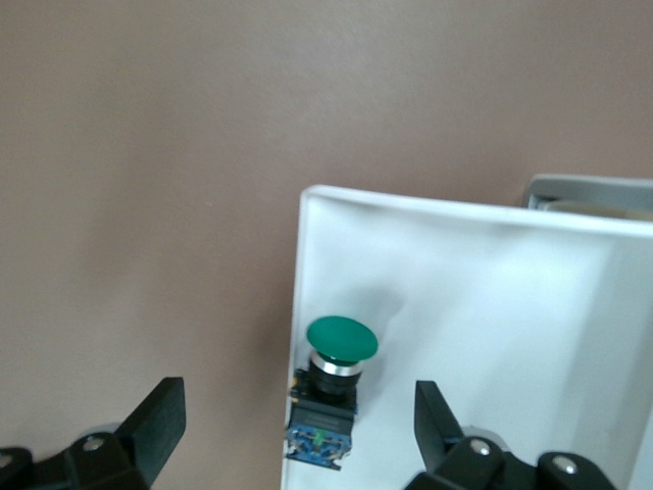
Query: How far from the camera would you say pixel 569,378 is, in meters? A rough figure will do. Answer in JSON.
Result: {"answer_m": 0.20}
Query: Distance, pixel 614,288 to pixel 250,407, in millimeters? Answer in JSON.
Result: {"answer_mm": 278}
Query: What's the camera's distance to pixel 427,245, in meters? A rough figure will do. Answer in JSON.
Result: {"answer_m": 0.21}
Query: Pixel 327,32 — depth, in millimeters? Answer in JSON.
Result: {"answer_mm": 266}
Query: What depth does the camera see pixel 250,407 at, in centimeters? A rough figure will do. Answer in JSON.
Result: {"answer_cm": 34}
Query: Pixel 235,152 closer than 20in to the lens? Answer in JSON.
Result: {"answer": true}
